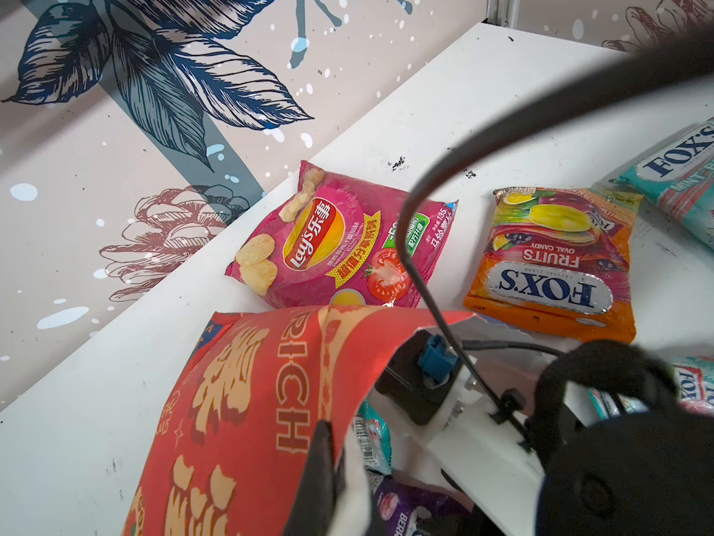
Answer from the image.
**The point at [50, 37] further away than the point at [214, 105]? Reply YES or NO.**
NO

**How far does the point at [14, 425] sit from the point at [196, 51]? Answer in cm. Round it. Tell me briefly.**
About 58 cm.

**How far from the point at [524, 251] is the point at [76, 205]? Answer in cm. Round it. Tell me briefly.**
About 55 cm apart.

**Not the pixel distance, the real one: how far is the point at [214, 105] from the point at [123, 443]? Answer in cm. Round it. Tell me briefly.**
Roughly 44 cm.

